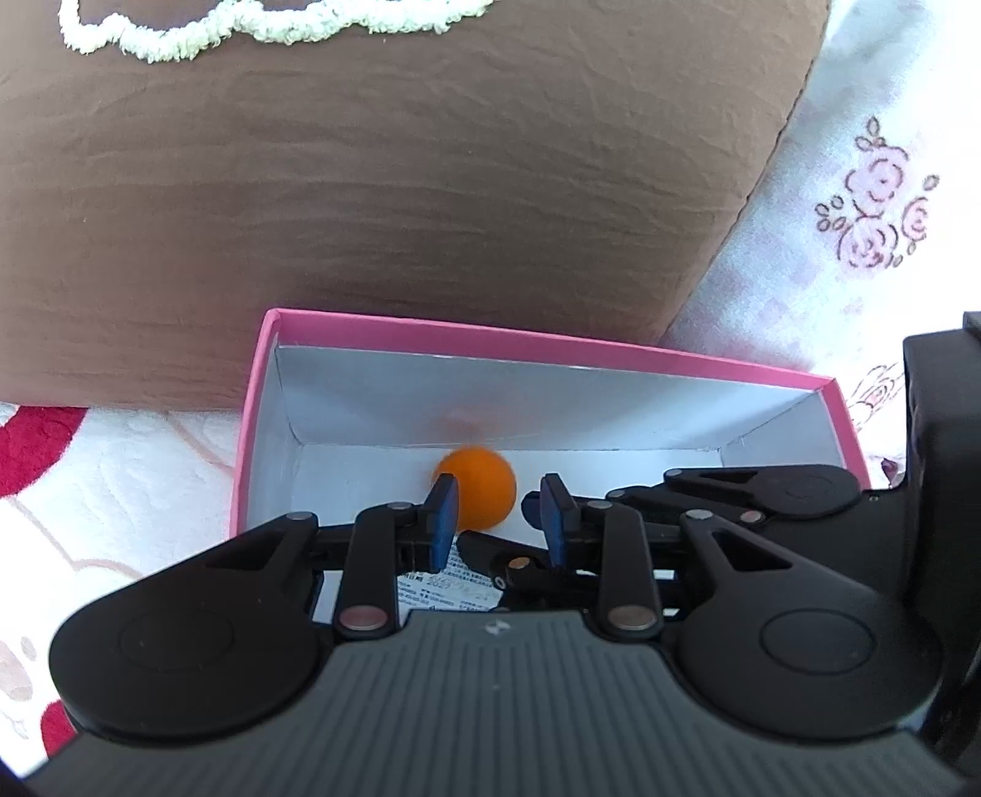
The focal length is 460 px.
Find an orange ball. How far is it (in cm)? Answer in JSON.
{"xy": [485, 477], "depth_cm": 19.7}
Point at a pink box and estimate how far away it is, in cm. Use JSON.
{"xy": [355, 405], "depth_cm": 17.8}
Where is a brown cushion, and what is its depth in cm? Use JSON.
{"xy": [543, 164], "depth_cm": 11.8}
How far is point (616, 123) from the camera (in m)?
0.113
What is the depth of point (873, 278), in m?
0.179
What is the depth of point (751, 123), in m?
0.125
